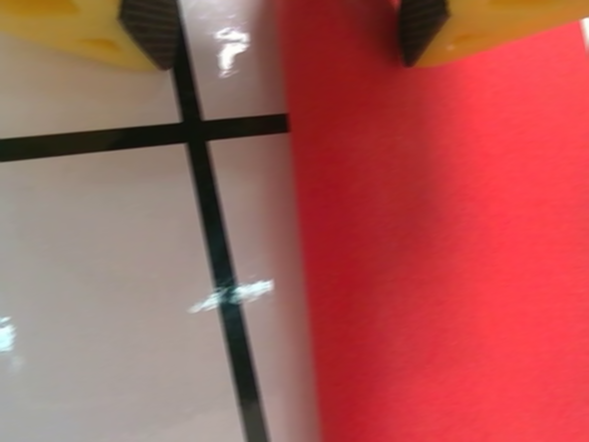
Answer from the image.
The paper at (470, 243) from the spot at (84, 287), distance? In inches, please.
2.9

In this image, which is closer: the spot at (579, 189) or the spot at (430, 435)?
spot at (430, 435)

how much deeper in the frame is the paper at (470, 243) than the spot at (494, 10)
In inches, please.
1.3

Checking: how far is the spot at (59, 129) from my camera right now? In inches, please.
3.3

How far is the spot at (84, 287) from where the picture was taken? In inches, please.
3.1

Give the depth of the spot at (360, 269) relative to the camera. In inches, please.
3.7

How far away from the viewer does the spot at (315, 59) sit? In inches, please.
3.9

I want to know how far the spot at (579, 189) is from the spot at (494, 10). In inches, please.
2.6

